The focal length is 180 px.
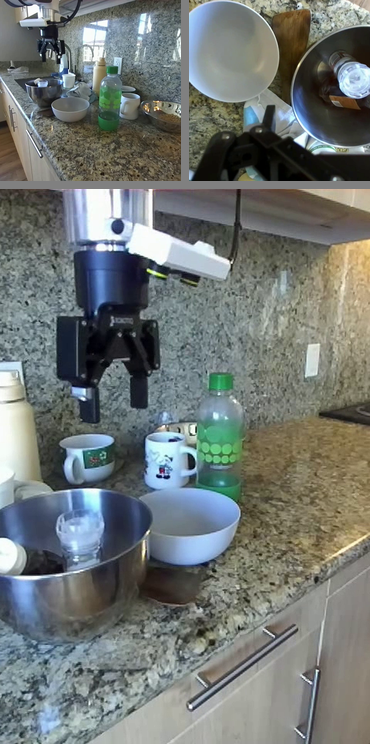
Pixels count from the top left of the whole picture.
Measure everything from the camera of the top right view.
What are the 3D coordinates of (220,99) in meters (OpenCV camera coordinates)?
(-0.107, 0.017, 0.343)

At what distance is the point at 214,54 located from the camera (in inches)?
14.77

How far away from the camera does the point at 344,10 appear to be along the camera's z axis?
1.122 feet

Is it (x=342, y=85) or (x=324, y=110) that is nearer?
(x=342, y=85)

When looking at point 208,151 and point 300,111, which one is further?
point 300,111

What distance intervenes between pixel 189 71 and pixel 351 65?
27.3 centimetres

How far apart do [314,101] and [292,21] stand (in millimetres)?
164

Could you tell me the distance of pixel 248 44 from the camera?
1.201 feet

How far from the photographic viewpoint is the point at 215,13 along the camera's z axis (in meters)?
0.317

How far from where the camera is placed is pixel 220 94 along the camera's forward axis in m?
0.351

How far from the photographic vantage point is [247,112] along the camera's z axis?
1.342 ft

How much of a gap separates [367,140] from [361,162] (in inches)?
11.56

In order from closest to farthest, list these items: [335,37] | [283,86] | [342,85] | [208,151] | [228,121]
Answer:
[208,151], [342,85], [335,37], [283,86], [228,121]

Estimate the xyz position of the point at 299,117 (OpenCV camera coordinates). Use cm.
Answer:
(3.6, 4.8, 31.8)

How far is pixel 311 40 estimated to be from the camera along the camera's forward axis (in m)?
0.362

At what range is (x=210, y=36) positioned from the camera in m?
0.359

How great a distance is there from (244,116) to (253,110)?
22 mm
